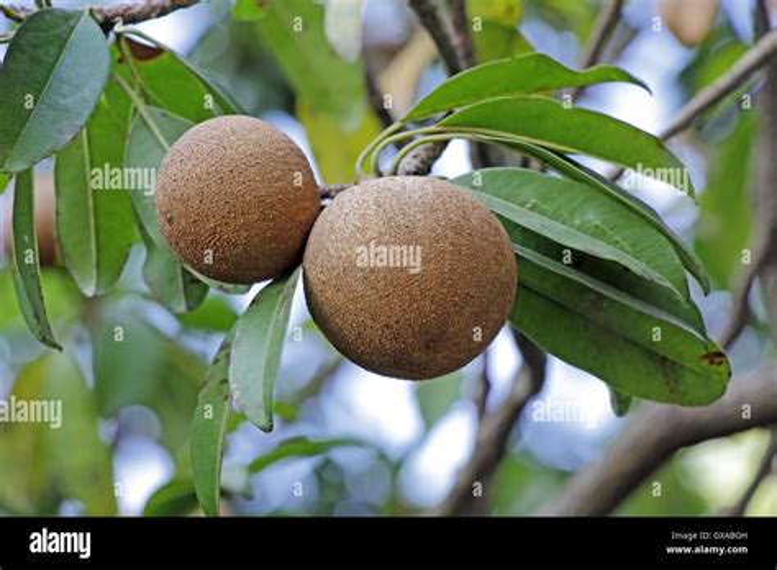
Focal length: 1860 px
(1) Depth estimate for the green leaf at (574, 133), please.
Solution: 587 millimeters
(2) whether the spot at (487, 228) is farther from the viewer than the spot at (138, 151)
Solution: no
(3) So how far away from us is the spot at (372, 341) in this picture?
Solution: 525 millimeters
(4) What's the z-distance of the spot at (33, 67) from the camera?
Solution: 559 millimeters
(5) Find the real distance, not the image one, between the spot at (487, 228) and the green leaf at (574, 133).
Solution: 70 millimeters
